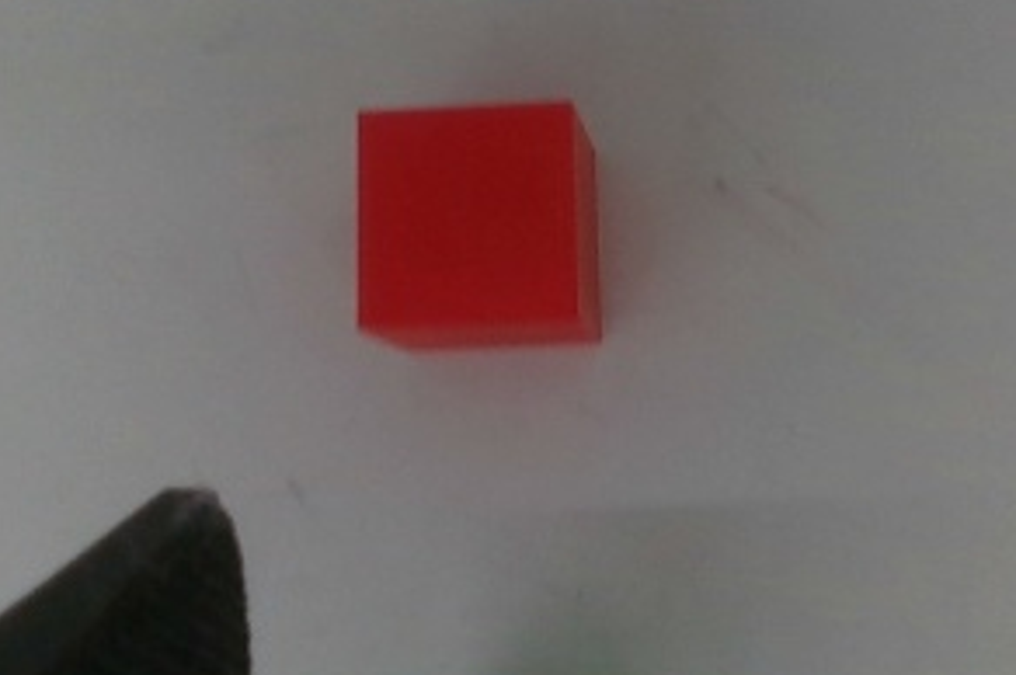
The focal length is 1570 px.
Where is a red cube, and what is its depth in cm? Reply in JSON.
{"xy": [474, 172], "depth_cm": 34.4}
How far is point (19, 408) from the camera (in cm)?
40.3
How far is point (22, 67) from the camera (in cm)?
42.1
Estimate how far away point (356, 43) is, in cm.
41.6
